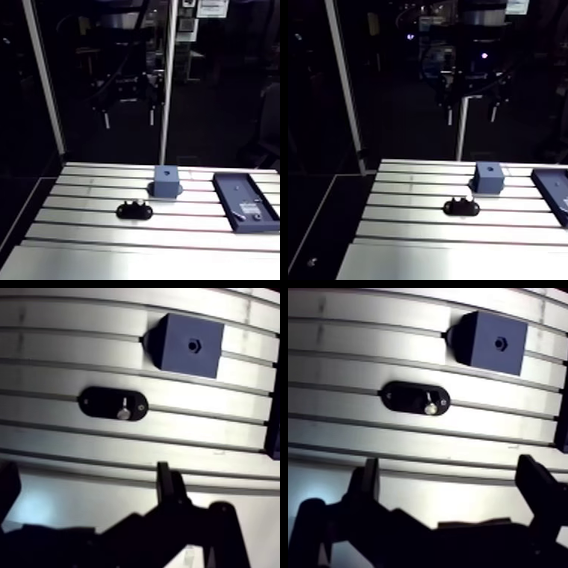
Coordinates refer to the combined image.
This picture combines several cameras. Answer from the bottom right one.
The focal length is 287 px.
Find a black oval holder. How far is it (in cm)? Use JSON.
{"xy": [408, 396], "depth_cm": 41.8}
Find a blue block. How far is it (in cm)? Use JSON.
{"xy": [488, 341], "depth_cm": 34.3}
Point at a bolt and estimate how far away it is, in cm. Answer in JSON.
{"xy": [432, 407], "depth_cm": 39.1}
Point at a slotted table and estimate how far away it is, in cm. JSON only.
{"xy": [331, 433], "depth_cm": 44.4}
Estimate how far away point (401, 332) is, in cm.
40.3
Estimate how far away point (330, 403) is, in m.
0.429
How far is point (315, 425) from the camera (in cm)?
43.9
